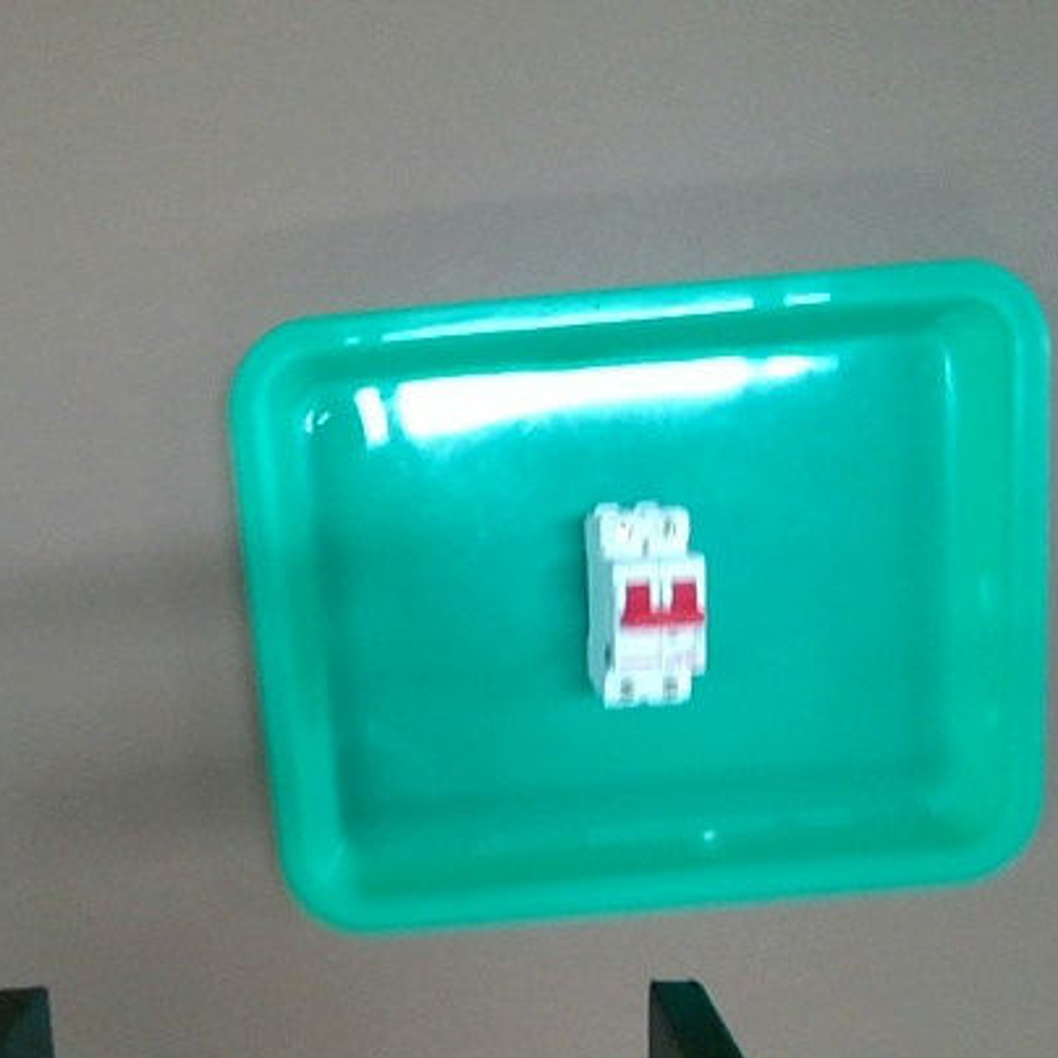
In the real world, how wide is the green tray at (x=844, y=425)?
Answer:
0.33 meters
